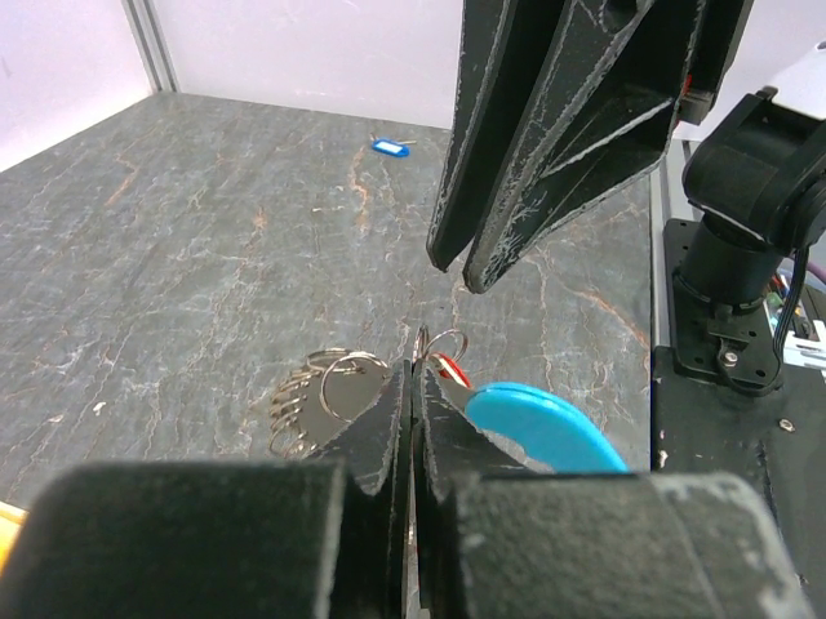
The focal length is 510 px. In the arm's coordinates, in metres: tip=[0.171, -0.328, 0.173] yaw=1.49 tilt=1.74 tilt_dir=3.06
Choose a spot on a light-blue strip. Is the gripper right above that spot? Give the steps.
Light-blue strip: at (545, 428)
Where the gripper would land: (424, 587)
Error right in the image ≈ 0.041 m
Error up in the image ≈ -0.007 m, ignoring height (the point only appears above the landing spot because of the viewpoint)
Image right, in the arm's axes = (cos(yaw), sin(yaw)) = (cos(1.49), sin(1.49)) = (0.081, 0.997)
Image up, in the arm's axes = (-sin(yaw), cos(yaw)) = (-0.997, 0.081)
Move = error right × image right + error up × image up = 0.041 × (0.081, 0.997) + (-0.007) × (-0.997, 0.081) = (0.010, 0.040) m
Goal = tip + move = (0.171, -0.328) + (0.010, 0.040) = (0.181, -0.288) m
Distance to move = √(0.010² + 0.040²) = 0.041 m
Lined up (within 0.02 m)? 0.041 ≥ 0.02, so no
